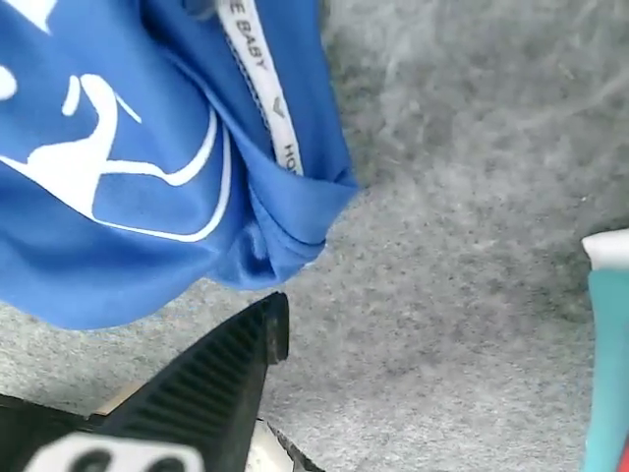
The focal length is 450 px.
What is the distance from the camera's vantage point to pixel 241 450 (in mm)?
94

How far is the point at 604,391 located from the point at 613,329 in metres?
0.025

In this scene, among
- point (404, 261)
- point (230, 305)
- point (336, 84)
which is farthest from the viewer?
point (230, 305)

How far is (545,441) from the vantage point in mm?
223

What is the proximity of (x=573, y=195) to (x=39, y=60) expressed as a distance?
0.525 ft

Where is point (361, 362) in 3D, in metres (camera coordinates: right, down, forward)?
(0.024, 0.060, 0.205)

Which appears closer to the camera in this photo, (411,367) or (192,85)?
(192,85)

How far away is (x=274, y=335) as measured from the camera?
0.400 ft

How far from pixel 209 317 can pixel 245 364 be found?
0.326 feet

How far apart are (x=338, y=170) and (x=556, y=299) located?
0.099 metres

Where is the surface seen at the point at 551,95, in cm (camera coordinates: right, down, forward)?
(6.7, -3.8, 12.3)

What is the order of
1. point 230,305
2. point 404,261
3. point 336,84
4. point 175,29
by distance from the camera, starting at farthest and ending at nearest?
point 230,305, point 404,261, point 336,84, point 175,29

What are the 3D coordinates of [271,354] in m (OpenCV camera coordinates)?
(-0.010, 0.033, 0.121)

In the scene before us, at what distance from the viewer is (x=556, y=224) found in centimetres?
14.8

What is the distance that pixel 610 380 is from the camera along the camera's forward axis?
0.479 ft

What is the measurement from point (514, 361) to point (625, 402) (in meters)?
0.050

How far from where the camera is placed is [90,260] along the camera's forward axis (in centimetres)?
14.6

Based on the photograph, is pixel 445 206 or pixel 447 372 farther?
pixel 447 372

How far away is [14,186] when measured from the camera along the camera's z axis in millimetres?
144

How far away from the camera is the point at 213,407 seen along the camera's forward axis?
0.300ft

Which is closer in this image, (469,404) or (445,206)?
(445,206)

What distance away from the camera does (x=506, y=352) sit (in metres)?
0.188

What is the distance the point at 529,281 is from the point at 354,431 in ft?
0.429
